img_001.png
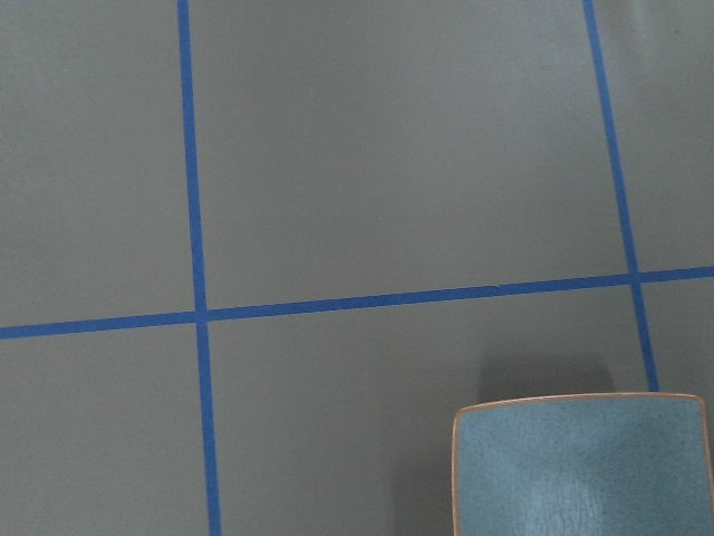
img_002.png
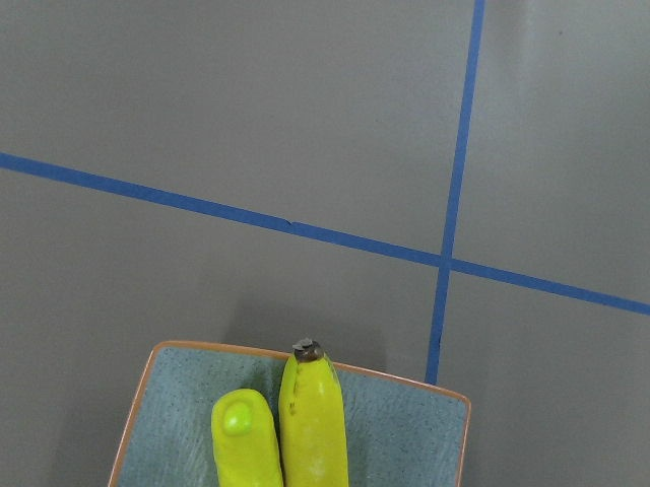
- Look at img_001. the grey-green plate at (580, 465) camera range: 0.403 m.
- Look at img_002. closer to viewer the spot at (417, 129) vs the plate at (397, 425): The plate at (397, 425).
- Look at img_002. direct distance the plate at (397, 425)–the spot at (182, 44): 0.318 m.
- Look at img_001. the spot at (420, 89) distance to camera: 0.500 m.
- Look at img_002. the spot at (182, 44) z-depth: 0.358 m.
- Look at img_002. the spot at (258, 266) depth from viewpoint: 0.352 m.
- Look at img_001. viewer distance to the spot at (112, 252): 0.467 m.
